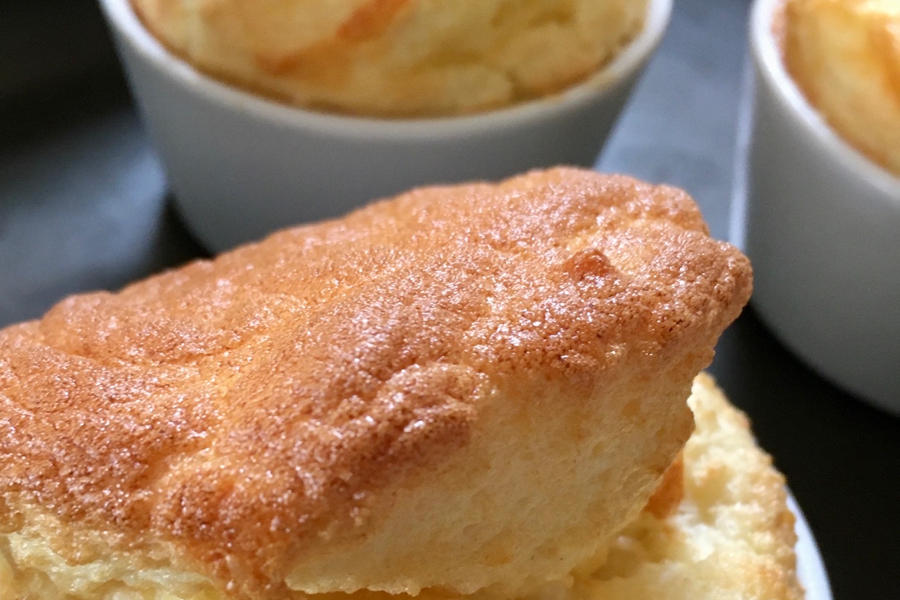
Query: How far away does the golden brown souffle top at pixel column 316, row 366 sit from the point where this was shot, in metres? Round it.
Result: 0.19 metres.
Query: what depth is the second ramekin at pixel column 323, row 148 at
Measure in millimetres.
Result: 286 millimetres.
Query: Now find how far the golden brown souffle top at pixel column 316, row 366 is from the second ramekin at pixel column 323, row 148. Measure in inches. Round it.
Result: 4 inches.
